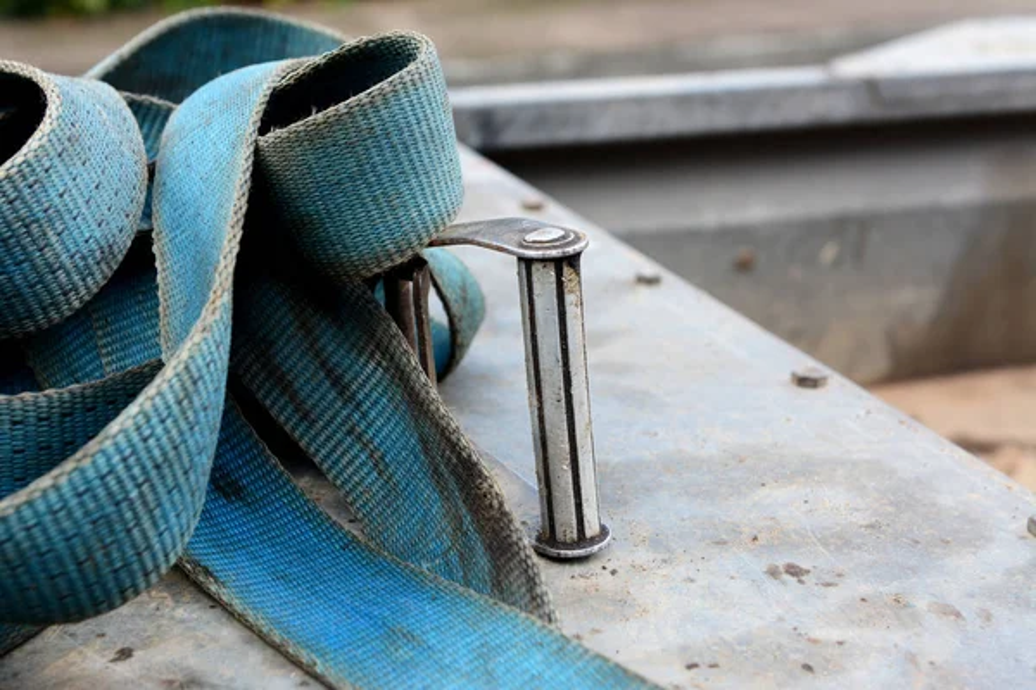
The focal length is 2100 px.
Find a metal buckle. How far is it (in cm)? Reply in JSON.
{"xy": [541, 366], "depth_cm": 62.7}
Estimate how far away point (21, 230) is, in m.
0.628
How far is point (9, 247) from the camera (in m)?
0.630
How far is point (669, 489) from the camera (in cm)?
68.9
